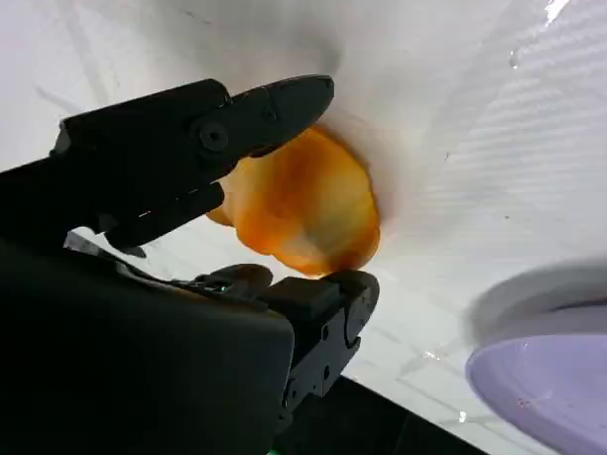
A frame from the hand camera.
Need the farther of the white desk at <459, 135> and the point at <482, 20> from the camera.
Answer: the white desk at <459, 135>
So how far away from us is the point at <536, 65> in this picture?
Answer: 10.2 cm
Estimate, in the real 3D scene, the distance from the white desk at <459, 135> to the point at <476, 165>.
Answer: 1.3 cm
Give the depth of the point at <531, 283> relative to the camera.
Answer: 16.9 cm
